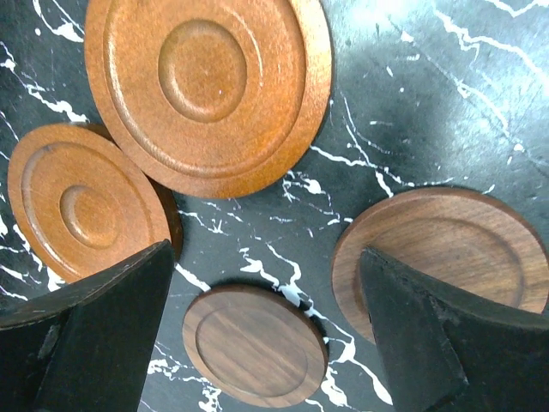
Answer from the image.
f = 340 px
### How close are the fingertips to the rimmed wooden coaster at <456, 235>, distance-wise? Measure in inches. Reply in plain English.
Roughly 3.2 inches.

